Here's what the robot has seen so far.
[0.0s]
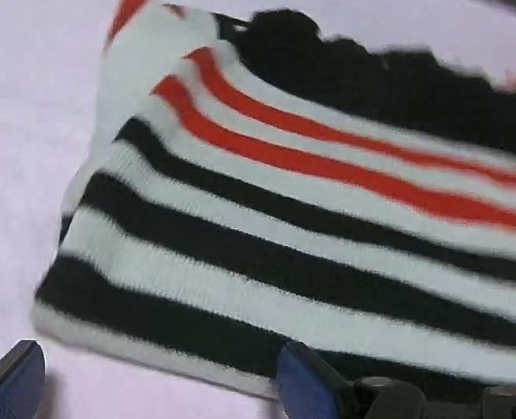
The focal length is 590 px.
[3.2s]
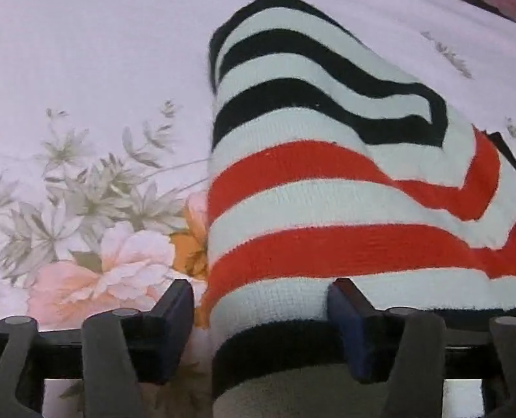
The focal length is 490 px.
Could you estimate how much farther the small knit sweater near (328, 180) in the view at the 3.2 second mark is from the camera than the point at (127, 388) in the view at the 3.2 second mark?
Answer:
106 mm
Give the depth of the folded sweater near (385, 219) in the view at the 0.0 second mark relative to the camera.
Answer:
260 mm
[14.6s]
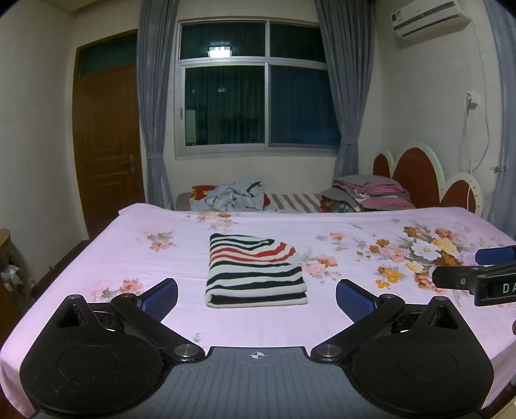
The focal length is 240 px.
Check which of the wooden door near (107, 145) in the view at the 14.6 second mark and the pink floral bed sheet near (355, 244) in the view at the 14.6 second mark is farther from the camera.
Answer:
the wooden door
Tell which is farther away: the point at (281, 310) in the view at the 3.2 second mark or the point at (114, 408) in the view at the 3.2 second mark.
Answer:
the point at (281, 310) in the view at the 3.2 second mark
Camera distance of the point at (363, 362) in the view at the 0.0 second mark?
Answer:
210 mm
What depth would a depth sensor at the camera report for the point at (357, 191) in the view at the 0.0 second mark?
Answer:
268 mm
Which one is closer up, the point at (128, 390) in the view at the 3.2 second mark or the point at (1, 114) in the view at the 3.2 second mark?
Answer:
the point at (128, 390) in the view at the 3.2 second mark
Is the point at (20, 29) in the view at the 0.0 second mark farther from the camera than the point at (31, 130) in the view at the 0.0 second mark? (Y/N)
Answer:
Y
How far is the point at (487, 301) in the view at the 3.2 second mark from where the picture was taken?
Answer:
170 mm
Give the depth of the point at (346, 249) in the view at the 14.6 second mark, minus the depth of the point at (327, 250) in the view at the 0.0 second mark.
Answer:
507 mm
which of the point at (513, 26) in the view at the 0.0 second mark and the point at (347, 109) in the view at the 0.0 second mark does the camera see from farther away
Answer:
the point at (513, 26) in the view at the 0.0 second mark
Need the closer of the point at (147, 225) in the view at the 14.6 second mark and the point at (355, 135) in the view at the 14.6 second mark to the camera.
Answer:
the point at (147, 225) in the view at the 14.6 second mark
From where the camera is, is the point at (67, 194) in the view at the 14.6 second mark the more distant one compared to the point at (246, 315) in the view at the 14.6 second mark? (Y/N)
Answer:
Y
